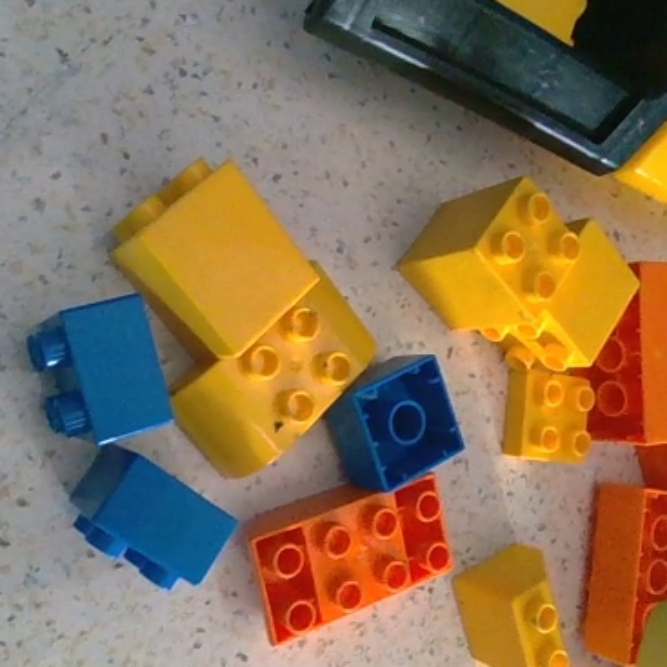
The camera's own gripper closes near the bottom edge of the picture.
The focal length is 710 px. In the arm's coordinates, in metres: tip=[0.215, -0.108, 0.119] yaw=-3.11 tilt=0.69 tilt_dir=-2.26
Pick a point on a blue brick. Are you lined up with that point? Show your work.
Blue brick: pixel (140, 517)
Going straight down, the gripper lands at: (128, 532)
Gap right in the image ≈ 0.003 m
Gap up in the image ≈ 0.003 m
Image right, in the arm's axes = (cos(yaw), sin(yaw)) = (cos(-3.11), sin(-3.11)) = (-1.000, -0.032)
Image up, in the arm's axes = (-sin(yaw), cos(yaw)) = (0.032, -1.000)
Move = gap right · image right + gap up · image up = 0.003 · (-1.000, -0.032) + 0.003 · (0.032, -1.000) = (-0.003, -0.003) m
Target = tip + move = (0.215, -0.108) + (-0.003, -0.003) = (0.212, -0.111) m
Length of the move = √((-0.003)² + (-0.003)²) = 0.004 m
Lined up (within 0.02 m)? 0.004 < 0.02, so yes
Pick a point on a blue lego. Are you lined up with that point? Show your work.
Blue lego: pixel (395, 422)
Going straight down, the gripper lands at: (128, 532)
Gap right in the image ≈ 0.087 m
Gap up in the image ≈ 0.023 m
Image right, in the arm's axes = (cos(yaw), sin(yaw)) = (cos(-3.11), sin(-3.11)) = (-1.000, -0.032)
Image up, in the arm's axes = (-sin(yaw), cos(yaw)) = (0.032, -1.000)
Move = gap right · image right + gap up · image up = 0.087 · (-1.000, -0.032) + 0.023 · (0.032, -1.000) = (-0.086, -0.026) m
Target = tip + move = (0.215, -0.108) + (-0.086, -0.026) = (0.129, -0.134) m
Length of the move = √((-0.086)² + (-0.026)²) = 0.090 m
Lined up (within 0.02 m)? 0.090 ≥ 0.02, so no
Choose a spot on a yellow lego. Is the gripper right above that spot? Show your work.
Yellow lego: pixel (504, 595)
Going straight down, the gripper lands at: (128, 532)
Gap right in the image ≈ 0.122 m
Gap up in the image ≈ -0.032 m
Image right, in the arm's axes = (cos(yaw), sin(yaw)) = (cos(-3.11), sin(-3.11)) = (-1.000, -0.032)
Image up, in the arm's axes = (-sin(yaw), cos(yaw)) = (0.032, -1.000)
Move = gap right · image right + gap up · image up = 0.122 · (-1.000, -0.032) + (-0.032) · (0.032, -1.000) = (-0.123, 0.028) m
Target = tip + move = (0.215, -0.108) + (-0.123, 0.028) = (0.092, -0.080) m
Length of the move = √((-0.123)² + 0.028²) = 0.126 m
Lined up (within 0.02 m)? 0.126 ≥ 0.02, so no
